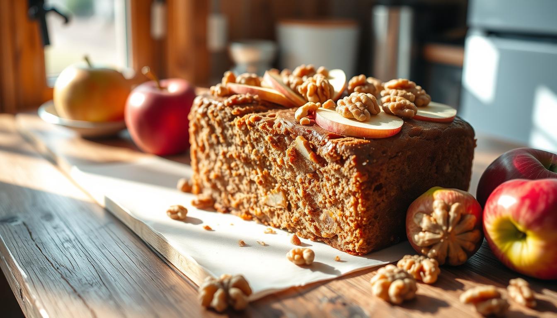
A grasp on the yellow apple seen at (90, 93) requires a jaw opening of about 8.2 cm.
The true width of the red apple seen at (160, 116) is 8.1 cm.
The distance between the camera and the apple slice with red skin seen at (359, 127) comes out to 62.9 cm.
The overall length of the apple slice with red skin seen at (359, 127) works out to 6.8 cm.
